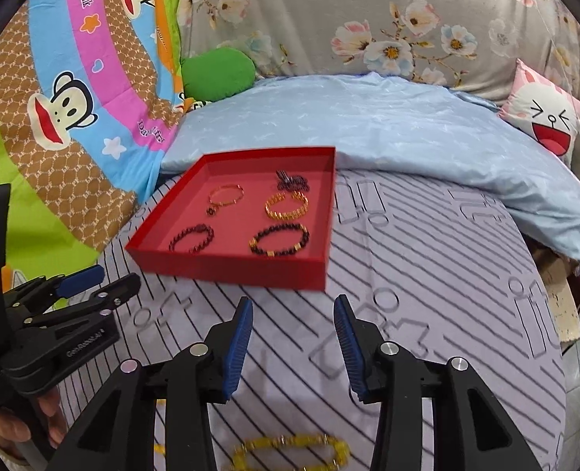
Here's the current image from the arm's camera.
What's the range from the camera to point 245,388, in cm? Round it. 17 centimeters.
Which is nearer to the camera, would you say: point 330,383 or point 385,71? Point 330,383.
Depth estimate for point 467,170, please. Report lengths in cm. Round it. 32 centimeters.
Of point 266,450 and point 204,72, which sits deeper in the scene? Point 204,72.
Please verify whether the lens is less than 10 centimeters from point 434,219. No.
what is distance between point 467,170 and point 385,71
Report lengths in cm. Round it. 82 centimeters.
